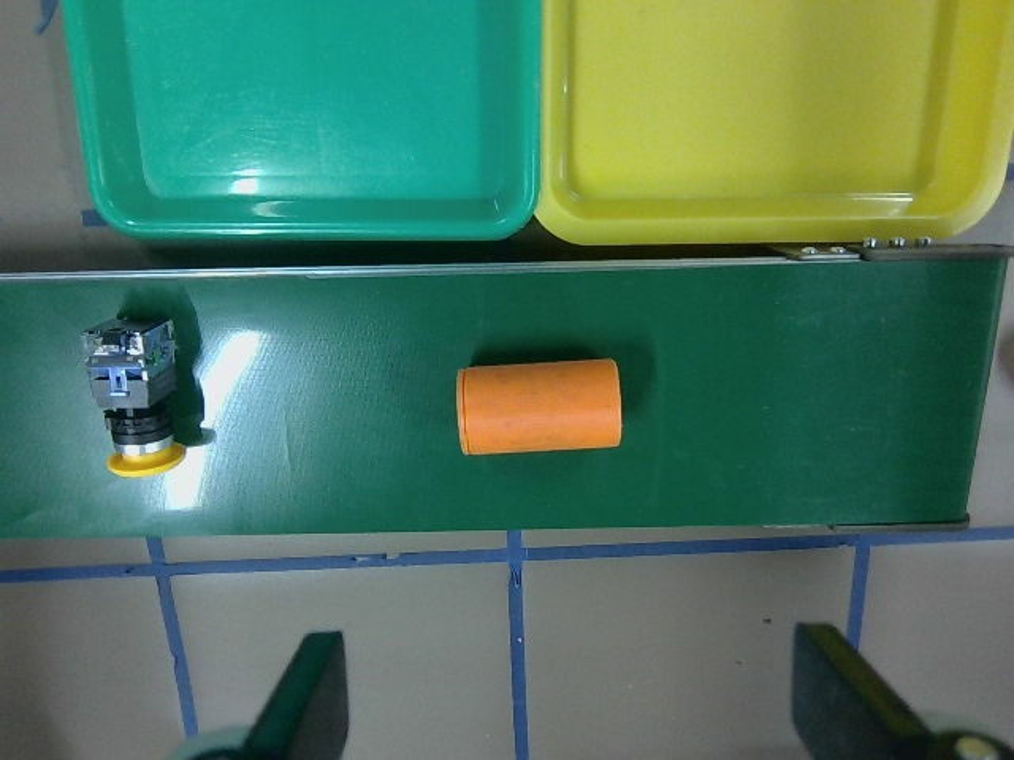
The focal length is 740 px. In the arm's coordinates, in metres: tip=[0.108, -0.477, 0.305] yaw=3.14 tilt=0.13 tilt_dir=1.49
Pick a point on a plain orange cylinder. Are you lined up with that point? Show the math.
Plain orange cylinder: pixel (555, 404)
Going straight down, the gripper lands at: (538, 393)
Gap right in the image ≈ 0.009 m
Gap up in the image ≈ -0.005 m
Image right, in the arm's axes = (cos(yaw), sin(yaw)) = (cos(3.14), sin(3.14)) = (-1.000, 0.002)
Image up, in the arm's axes = (-sin(yaw), cos(yaw)) = (-0.002, -1.000)
Move = gap right · image right + gap up · image up = 0.009 · (-1.000, 0.002) + (-0.005) · (-0.002, -1.000) = (-0.009, 0.005) m
Goal = tip + move = (0.108, -0.477) + (-0.009, 0.005) = (0.099, -0.472) m
Distance to move = √((-0.009)² + 0.005²) = 0.010 m
Lined up (within 0.02 m)? 0.010 < 0.02, so yes
